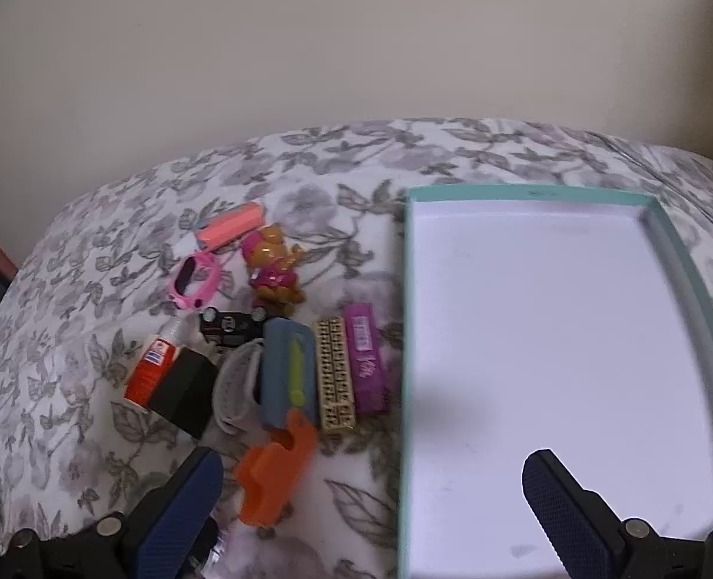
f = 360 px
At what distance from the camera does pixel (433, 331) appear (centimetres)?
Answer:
Looks like 23.7 cm.
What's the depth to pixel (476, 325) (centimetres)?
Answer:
Pixel (476, 325) sits about 23.3 cm away.
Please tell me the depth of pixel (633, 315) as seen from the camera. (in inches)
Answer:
About 8.2 in from the camera.
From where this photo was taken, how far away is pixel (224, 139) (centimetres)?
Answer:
52.5 cm.
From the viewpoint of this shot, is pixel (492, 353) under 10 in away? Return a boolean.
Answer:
true
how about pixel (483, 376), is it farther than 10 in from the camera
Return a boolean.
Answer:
false
